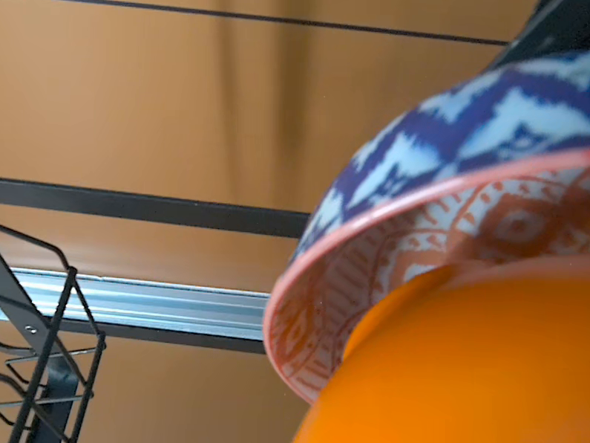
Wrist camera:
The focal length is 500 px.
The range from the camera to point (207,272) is 527 millimeters.
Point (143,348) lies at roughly 545 millimeters from the camera.
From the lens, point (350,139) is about 364 millimeters away.
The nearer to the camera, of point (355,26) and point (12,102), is point (355,26).
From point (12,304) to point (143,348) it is 344 millimeters.
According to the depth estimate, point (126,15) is 296 millimeters from the camera.
